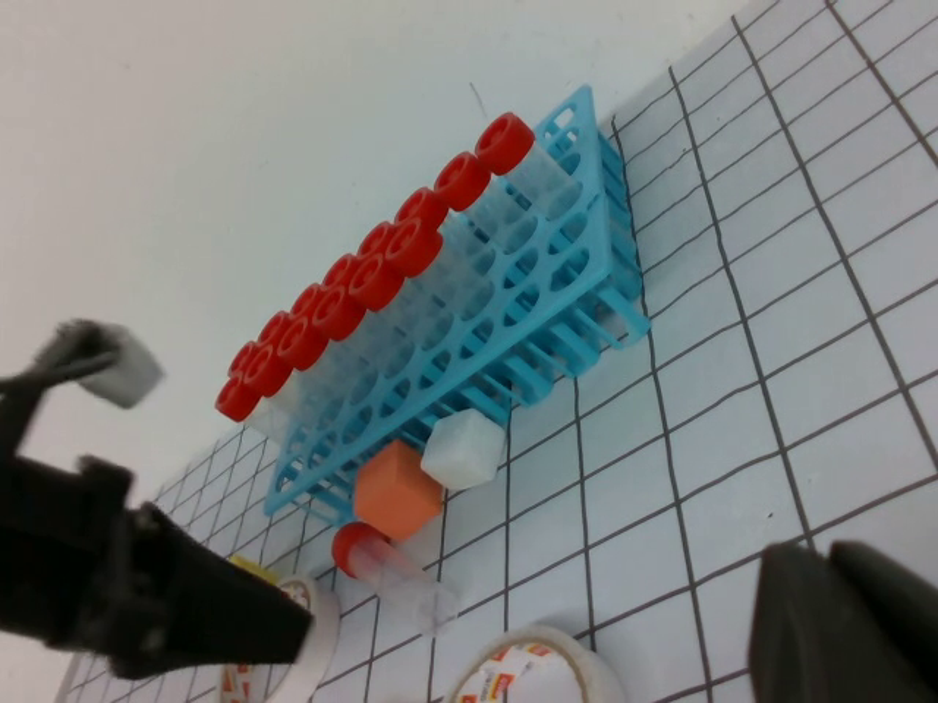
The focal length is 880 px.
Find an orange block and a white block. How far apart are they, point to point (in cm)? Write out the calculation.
Orange block: at (397, 491), depth ≈ 44.1 cm
White block: at (469, 453), depth ≈ 42.8 cm
Difference in the image plane ≈ 4.1 cm
Depth difference = 44.1 - 42.8 = 1.3 cm
Total distance = sqrt(difference in the image plane^2 + depth difference^2) = sqrt(4.1^2 + 1.3^2) = 4.3 cm
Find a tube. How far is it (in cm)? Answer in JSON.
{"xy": [393, 576], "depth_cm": 41.9}
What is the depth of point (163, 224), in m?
0.67
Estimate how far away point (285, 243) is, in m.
0.68
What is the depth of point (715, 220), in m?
0.43
